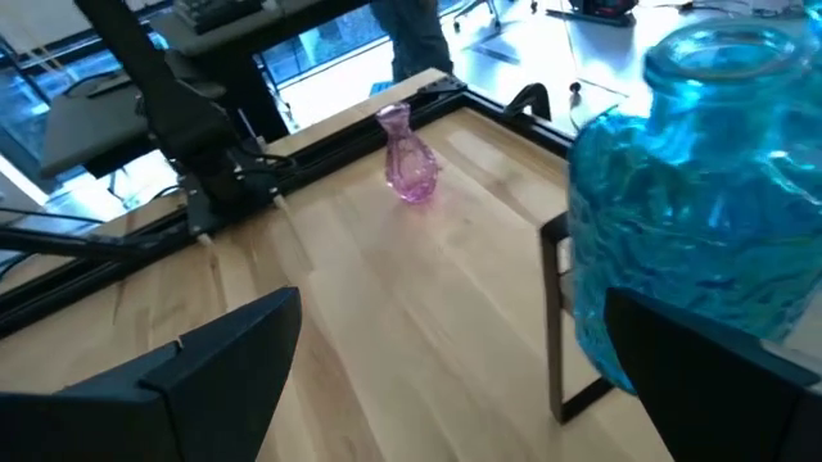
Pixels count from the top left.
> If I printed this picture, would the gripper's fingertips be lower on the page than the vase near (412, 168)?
Yes.
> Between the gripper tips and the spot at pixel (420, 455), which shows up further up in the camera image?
In the camera image, the gripper tips appear further up.
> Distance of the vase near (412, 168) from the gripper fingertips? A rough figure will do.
Distance is 37 cm.
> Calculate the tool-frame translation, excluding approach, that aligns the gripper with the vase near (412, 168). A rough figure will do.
You'd move 2 cm left and 4 cm down.
